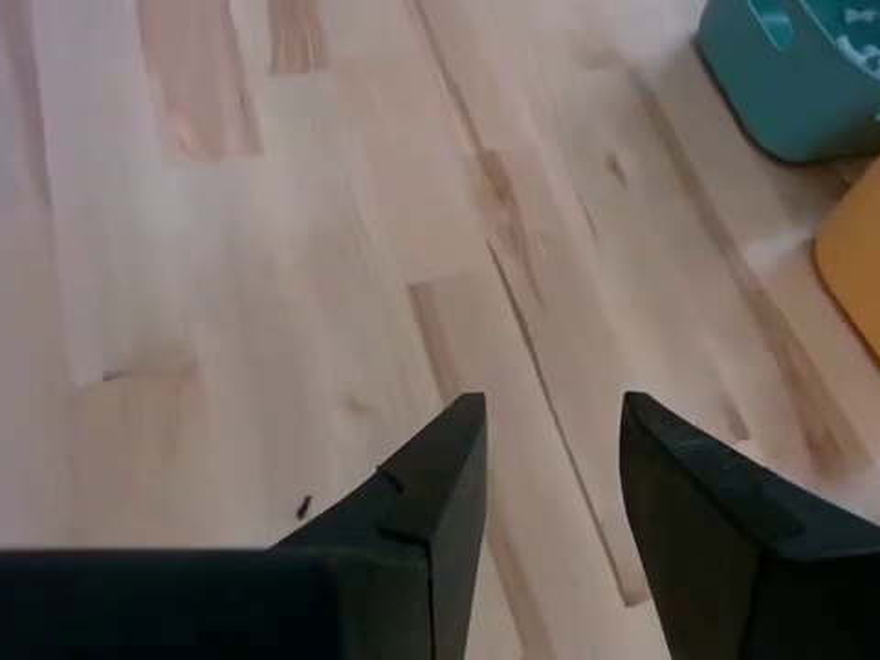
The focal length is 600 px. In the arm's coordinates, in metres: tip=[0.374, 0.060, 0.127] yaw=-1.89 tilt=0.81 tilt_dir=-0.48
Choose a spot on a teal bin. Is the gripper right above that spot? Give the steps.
Teal bin: at (820, 110)
Going straight down, the gripper lands at: (477, 523)
Error right in the image ≈ 0.166 m
Error up in the image ≈ 0.200 m
Image right, in the arm's axes = (cos(yaw), sin(yaw)) = (cos(-1.89), sin(-1.89)) = (-0.314, -0.949)
Image up, in the arm's axes = (-sin(yaw), cos(yaw)) = (0.949, -0.314)
Move = error right × image right + error up × image up = 0.166 × (-0.314, -0.949) + 0.200 × (0.949, -0.314) = (0.138, -0.220) m
Target = tip + move = (0.374, 0.060) + (0.138, -0.220) = (0.512, -0.160) m
Distance to move = √(0.138² + (-0.220)²) = 0.260 m
Lined up (within 0.02 m)? 0.260 ≥ 0.02, so no
